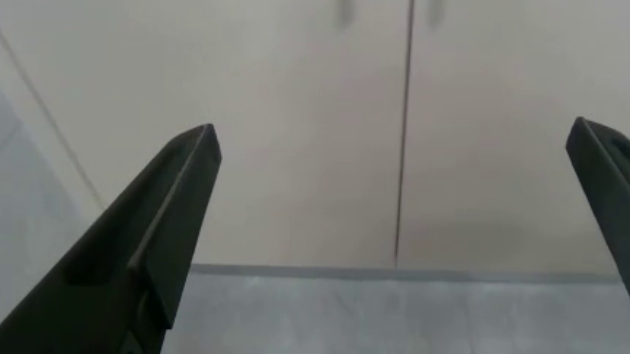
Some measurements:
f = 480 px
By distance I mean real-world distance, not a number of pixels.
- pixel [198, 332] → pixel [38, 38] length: 54 cm
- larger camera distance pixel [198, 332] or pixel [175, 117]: pixel [198, 332]
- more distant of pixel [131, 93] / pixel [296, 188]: pixel [296, 188]
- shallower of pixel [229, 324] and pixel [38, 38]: pixel [38, 38]
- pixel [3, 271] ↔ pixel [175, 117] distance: 27 cm
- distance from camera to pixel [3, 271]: 58 cm
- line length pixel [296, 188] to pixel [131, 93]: 23 cm
